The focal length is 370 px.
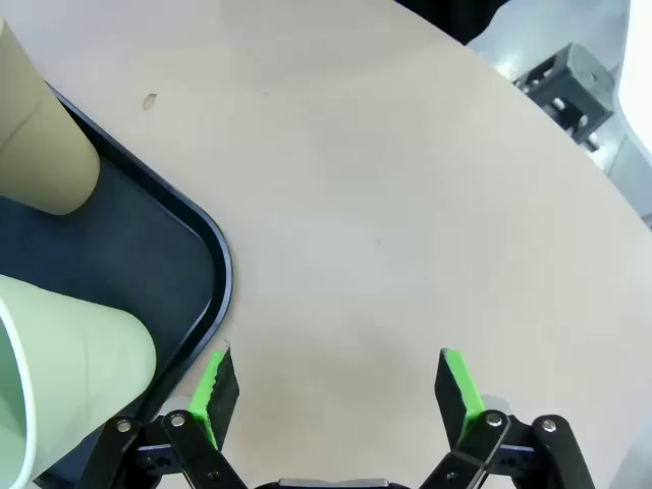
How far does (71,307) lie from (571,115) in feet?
6.130

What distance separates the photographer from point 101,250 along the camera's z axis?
23.4 centimetres

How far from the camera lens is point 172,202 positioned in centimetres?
24.0

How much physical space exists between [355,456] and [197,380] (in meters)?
0.124

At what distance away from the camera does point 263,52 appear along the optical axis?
10.96 inches

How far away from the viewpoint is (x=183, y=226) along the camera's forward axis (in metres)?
0.245

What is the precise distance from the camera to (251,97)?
27.0 centimetres

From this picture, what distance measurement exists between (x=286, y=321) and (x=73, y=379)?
154 mm

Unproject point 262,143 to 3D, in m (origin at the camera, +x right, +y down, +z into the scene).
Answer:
(-0.049, -0.085, 0.265)

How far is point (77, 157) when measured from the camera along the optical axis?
0.669ft

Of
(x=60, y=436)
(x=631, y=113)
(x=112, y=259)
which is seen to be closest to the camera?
(x=60, y=436)

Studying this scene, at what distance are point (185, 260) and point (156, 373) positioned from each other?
0.082 metres

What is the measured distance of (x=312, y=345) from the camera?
0.248 metres

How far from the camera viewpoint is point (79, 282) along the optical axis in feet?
0.749

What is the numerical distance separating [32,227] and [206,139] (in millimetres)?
162

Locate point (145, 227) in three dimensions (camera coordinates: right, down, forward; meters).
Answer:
(-0.130, -0.020, 0.241)

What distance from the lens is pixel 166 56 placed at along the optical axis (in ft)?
0.878

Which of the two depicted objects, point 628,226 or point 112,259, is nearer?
point 112,259

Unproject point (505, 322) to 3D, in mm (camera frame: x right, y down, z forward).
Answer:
(142, 52, 268)

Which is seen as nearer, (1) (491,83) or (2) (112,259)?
(2) (112,259)

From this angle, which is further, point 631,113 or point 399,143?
point 631,113

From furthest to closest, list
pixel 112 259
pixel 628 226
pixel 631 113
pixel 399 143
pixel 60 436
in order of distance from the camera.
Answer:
pixel 631 113, pixel 628 226, pixel 399 143, pixel 112 259, pixel 60 436

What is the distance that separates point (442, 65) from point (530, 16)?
78.97 inches
